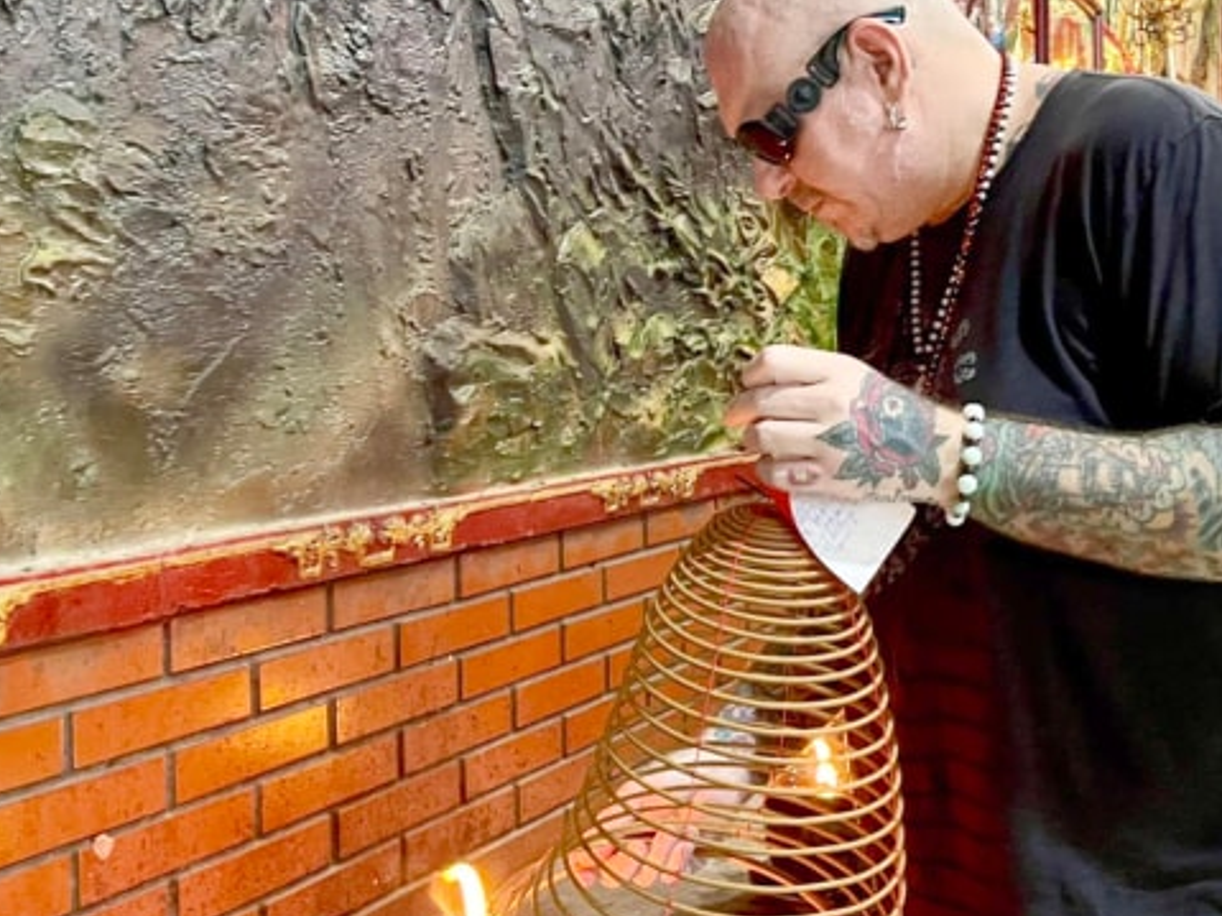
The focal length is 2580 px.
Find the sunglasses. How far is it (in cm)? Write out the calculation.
Position in the image: (799, 98)
Edges: (753, 154), (894, 6)
Apparent span = sqrt((894 - 753)^2 + (154 - 6)^2) = 204 px
Real span ≈ 12.6 cm
Distance = focal length * real span / apparent span = 2580 * 12.6 / 204 = 159.4 cm
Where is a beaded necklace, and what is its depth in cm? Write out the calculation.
Position in the image: (968, 241)
Edges: (917, 381), (1014, 65)
Apparent span = sqrt((1014 - 917)^2 + (381 - 65)^2) = 331 px
Real span ≈ 20.8 cm
Distance = focal length * real span / apparent span = 2580 * 20.8 / 331 = 162.1 cm
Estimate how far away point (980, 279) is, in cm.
157.4
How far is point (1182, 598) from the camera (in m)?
1.530
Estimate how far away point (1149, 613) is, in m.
1.531
